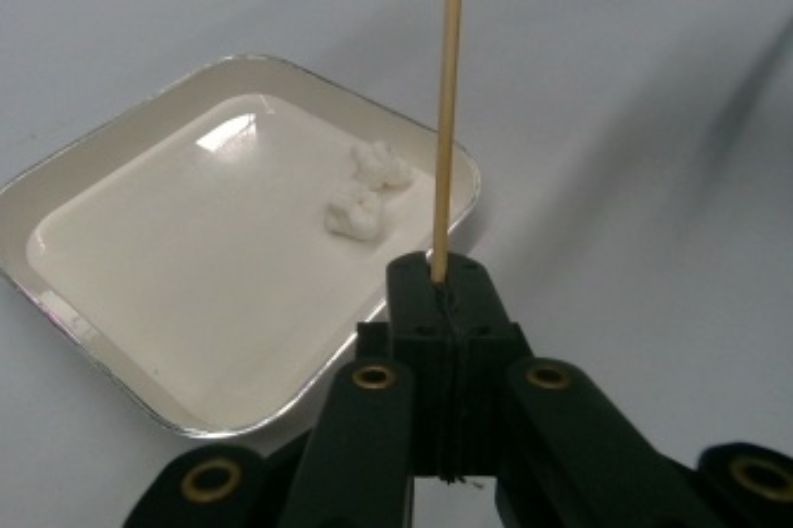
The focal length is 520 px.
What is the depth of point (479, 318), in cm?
8.3
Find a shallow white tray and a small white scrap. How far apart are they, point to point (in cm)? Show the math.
Shallow white tray: pixel (155, 235), depth ≈ 20.6 cm
Small white scrap: pixel (351, 219), depth ≈ 19.6 cm
Offset in the image plane ≈ 8.0 cm
Depth offset = 20.6 - 19.6 = 1.0 cm
Straight-line distance = √(offset in the image plane² + depth offset²) = √(8.0² + 1.0²) = 8.1 cm
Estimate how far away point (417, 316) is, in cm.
8.5
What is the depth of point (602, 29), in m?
0.300
